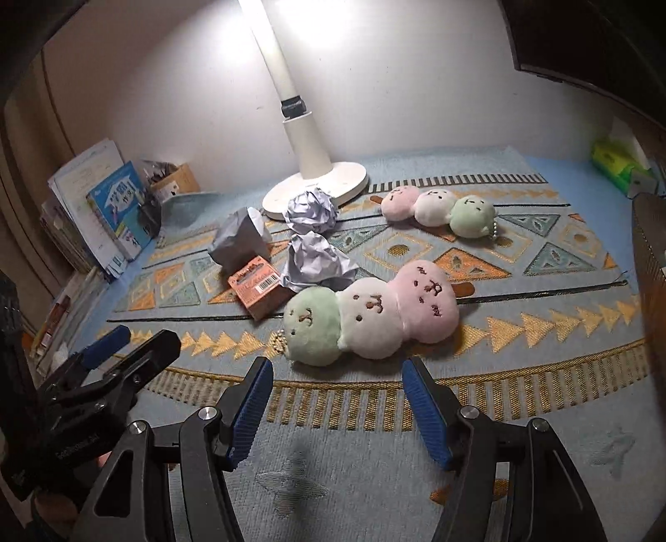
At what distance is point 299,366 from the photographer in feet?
0.559

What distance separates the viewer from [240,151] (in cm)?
40.8

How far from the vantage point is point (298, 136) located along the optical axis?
1.024 feet

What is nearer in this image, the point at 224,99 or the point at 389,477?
the point at 389,477

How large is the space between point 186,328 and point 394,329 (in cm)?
21.0

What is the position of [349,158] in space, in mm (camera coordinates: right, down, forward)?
(25, -235, 396)

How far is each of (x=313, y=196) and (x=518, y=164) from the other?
31.5 cm

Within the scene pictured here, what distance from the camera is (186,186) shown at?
0.417 m

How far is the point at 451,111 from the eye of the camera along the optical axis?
0.298 m

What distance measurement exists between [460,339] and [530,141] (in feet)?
1.354

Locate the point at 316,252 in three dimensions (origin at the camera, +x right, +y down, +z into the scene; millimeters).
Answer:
(-12, -29, 172)

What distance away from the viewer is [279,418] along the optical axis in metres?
0.147

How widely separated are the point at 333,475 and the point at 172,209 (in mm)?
519

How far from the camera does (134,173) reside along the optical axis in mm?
432

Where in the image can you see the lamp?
(316, 183)

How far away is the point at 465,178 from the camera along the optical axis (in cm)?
28.4

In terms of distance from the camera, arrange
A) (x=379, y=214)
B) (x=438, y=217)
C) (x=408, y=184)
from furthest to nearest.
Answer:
(x=408, y=184) → (x=379, y=214) → (x=438, y=217)

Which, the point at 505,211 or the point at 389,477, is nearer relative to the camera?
the point at 389,477
